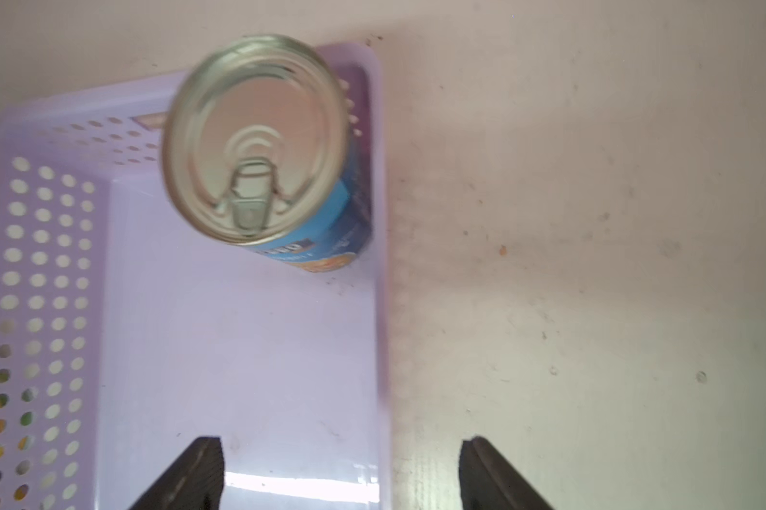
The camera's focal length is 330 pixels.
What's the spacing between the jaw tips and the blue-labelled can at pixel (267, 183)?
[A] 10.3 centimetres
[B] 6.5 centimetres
[A]
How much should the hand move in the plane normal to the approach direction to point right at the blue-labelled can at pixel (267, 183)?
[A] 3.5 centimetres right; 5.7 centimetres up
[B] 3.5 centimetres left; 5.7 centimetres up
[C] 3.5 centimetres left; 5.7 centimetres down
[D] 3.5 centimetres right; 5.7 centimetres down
[B]
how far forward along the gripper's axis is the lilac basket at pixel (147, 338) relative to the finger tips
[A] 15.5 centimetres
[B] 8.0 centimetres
[A]
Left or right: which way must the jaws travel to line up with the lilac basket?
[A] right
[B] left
[B]
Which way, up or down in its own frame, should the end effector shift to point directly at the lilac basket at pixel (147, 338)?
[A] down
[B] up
[A]
